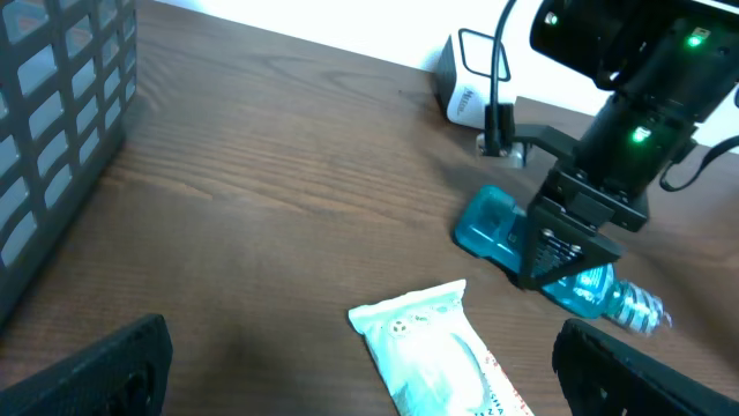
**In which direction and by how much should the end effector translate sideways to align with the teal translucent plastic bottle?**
0.181 m right

